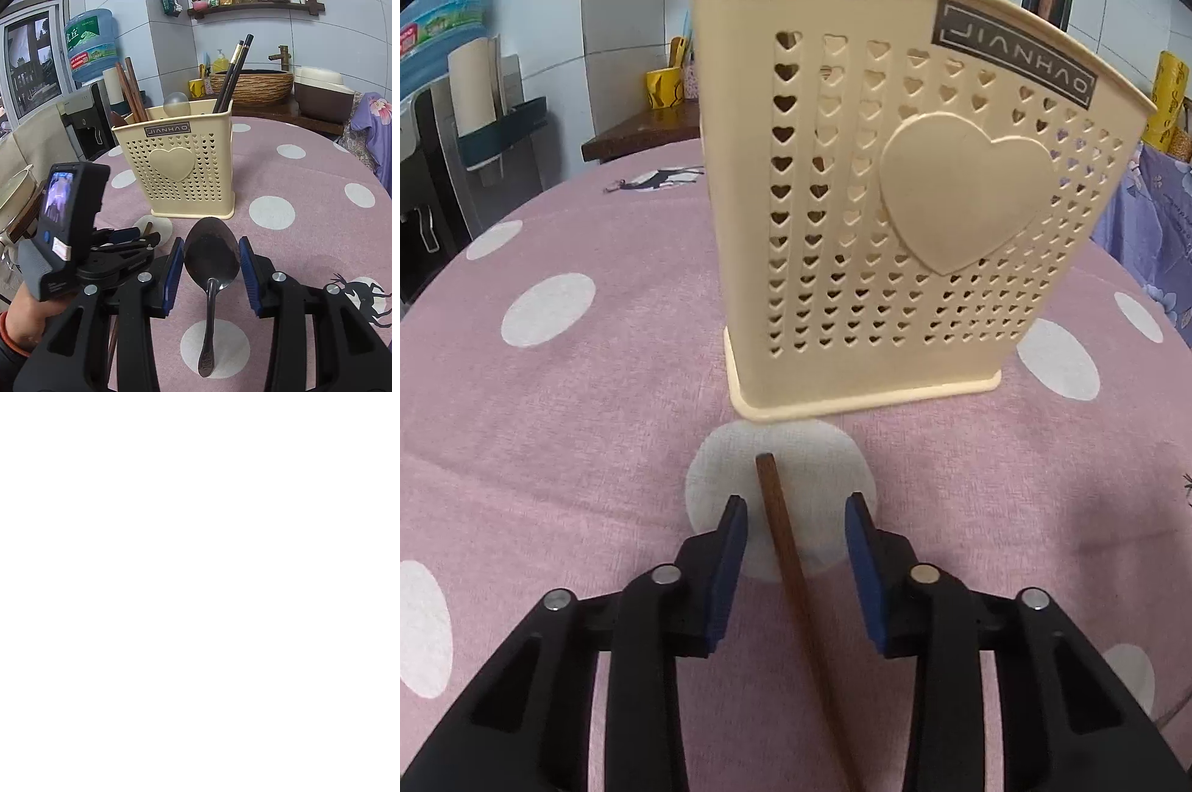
distance from camera to the point at (x=179, y=73)? [m] 0.847
For this image, is the camera closer to the metal spoon at (x=211, y=272) or not, when compared with the woven basin at (x=253, y=84)? (yes/no) Yes
Which is at a greater distance from the camera, the rice cooker at (x=322, y=90) or the holder at (x=181, y=171)? rice cooker
Which one is closer up, the point at (x=274, y=65) or the point at (x=257, y=332)? point at (x=257, y=332)
Give me the range from the camera to the point at (x=288, y=171). [m] 0.321
